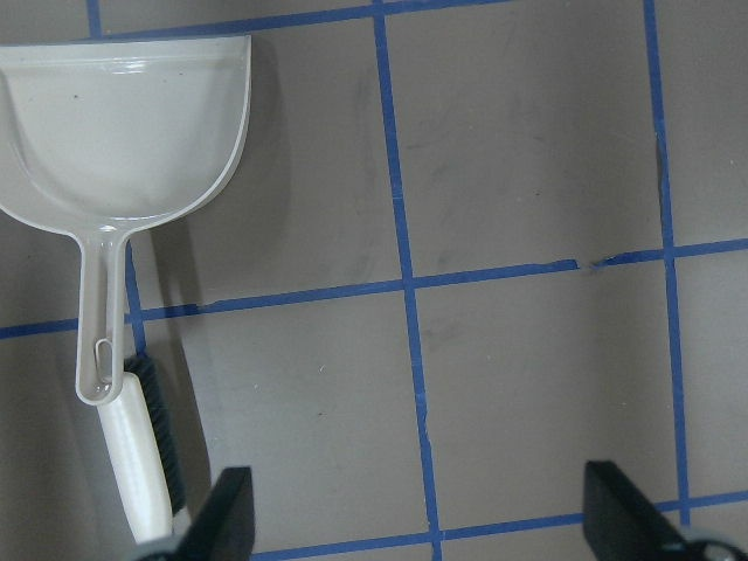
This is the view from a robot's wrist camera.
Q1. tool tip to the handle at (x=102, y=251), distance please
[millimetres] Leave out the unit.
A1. 344

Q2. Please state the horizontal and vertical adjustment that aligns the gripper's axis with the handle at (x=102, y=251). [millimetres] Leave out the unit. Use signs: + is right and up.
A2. (-223, 54)

